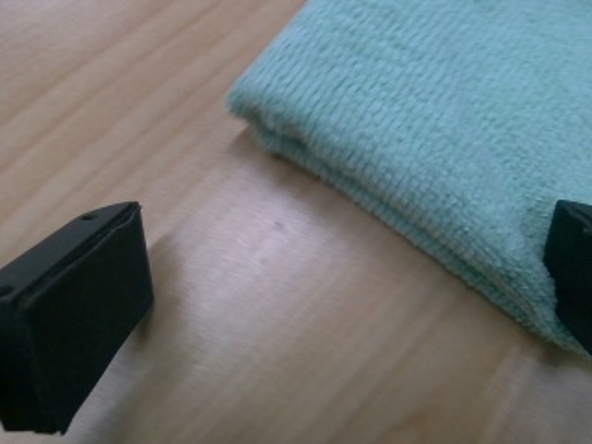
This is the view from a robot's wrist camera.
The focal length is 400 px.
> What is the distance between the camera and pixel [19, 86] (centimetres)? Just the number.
11.8
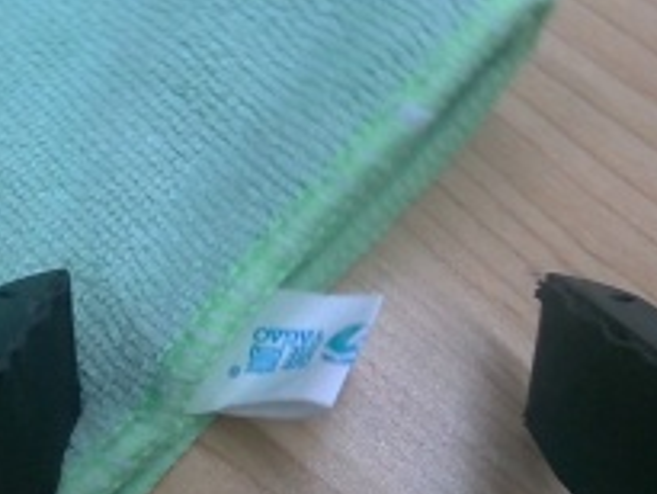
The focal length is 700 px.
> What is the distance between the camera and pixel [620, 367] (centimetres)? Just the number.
7.7
